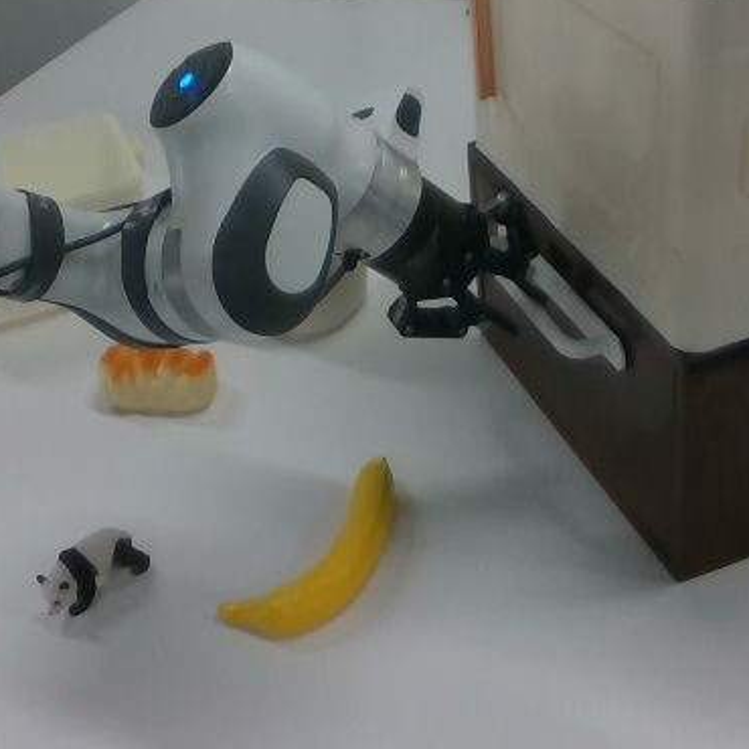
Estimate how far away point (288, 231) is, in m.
0.72
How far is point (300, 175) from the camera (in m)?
0.73
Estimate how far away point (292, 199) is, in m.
0.72
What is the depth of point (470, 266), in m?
0.89
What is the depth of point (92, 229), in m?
0.78
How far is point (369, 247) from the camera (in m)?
0.82
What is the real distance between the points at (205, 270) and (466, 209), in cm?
24.6
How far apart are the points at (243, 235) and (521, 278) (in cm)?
29.4
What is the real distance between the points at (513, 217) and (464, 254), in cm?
4.5
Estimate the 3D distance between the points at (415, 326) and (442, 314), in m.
0.04
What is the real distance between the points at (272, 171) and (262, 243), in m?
0.05
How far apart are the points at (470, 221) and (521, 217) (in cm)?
4.1
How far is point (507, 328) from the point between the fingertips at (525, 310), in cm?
2.4
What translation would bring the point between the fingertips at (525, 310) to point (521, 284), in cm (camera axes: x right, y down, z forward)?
-0.9, -2.1, -3.3
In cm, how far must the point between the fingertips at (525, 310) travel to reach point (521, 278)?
4.7
